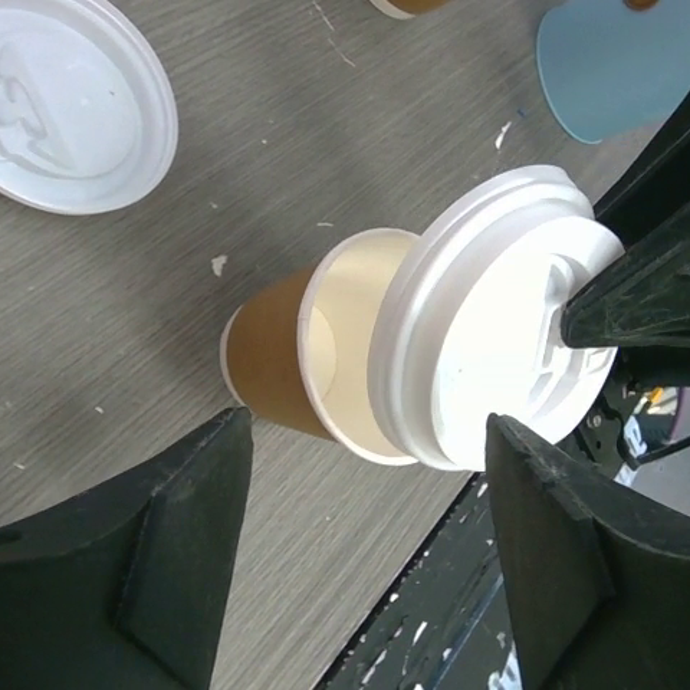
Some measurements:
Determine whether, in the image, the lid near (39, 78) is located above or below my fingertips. above
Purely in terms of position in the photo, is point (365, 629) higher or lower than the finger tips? lower
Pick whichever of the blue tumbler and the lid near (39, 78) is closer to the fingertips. lid
